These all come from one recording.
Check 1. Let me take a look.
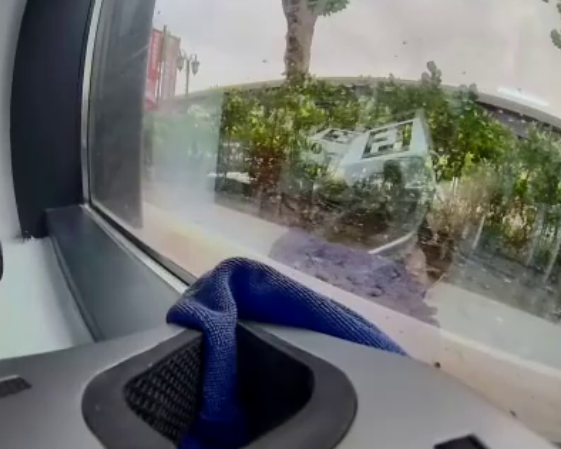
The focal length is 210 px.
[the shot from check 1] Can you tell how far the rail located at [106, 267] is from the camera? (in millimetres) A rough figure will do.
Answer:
About 167 mm.
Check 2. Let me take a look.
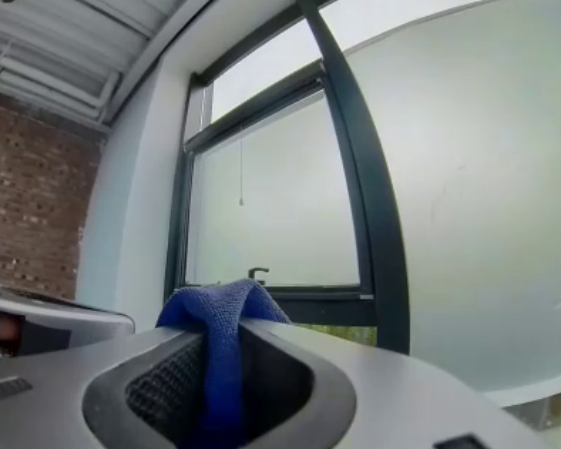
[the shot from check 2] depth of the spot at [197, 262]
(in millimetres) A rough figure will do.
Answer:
About 1004 mm.
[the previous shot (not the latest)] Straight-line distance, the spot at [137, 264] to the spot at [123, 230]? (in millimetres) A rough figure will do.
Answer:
About 93 mm.
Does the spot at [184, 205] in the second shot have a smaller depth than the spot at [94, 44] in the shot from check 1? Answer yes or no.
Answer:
No.
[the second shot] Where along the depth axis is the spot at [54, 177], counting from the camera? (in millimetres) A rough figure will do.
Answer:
About 1277 mm.
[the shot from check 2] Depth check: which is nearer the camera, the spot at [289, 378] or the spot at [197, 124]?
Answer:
The spot at [289, 378].
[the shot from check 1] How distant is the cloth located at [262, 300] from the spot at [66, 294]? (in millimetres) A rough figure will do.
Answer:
About 244 mm.
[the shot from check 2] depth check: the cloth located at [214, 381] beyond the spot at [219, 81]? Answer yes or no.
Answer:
No.
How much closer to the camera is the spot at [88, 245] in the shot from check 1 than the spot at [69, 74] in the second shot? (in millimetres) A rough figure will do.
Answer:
975 mm.
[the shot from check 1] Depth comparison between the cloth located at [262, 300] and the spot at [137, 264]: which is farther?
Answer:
The spot at [137, 264].
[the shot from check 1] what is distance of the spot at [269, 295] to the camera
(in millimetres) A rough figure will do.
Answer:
About 104 mm.
